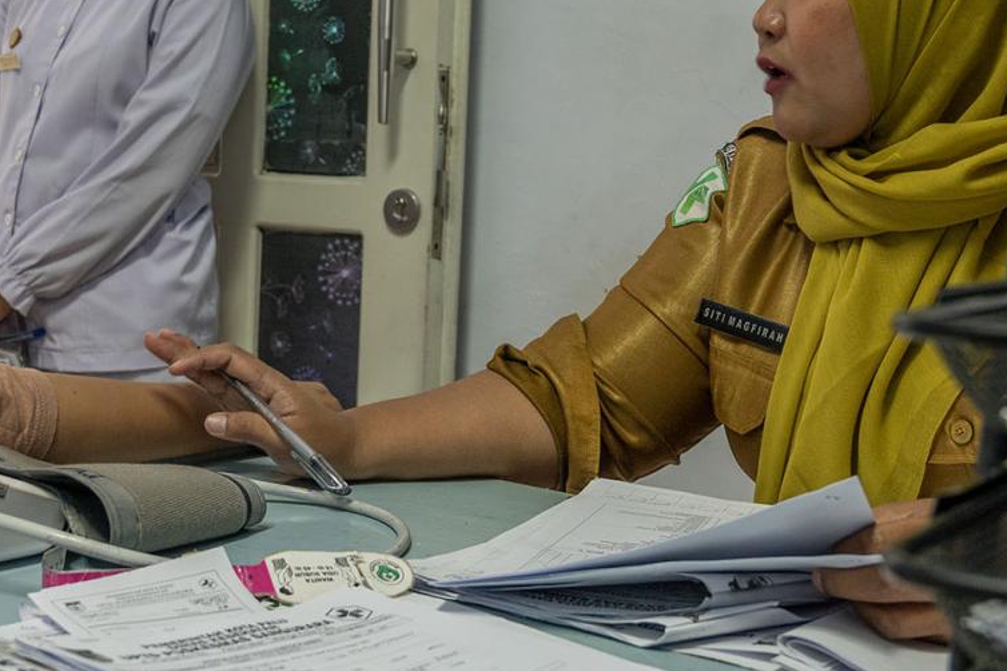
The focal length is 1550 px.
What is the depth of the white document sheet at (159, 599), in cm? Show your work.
Endpoints: (20, 611), (245, 584)
Real size ≈ 10.8 cm
Size in pixels = √((245 - 20)² + (611 - 584)²) = 227 px
Distance from the camera = focal length × real size / size in pixels = 1550 × 10.8 / 227 = 73.7 cm
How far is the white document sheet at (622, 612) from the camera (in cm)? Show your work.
Endpoints: (424, 591), (810, 582)
Real size ≈ 20.0 cm
Size in pixels = √((810 - 424)² + (591 - 582)²) = 386 px
Distance from the camera = focal length × real size / size in pixels = 1550 × 20.0 / 386 = 80.3 cm
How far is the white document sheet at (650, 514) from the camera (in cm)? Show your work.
Endpoints: (429, 557), (868, 528)
Real size ≈ 22.5 cm
Size in pixels = √((868 - 429)² + (557 - 528)²) = 440 px
Distance from the camera = focal length × real size / size in pixels = 1550 × 22.5 / 440 = 79.3 cm
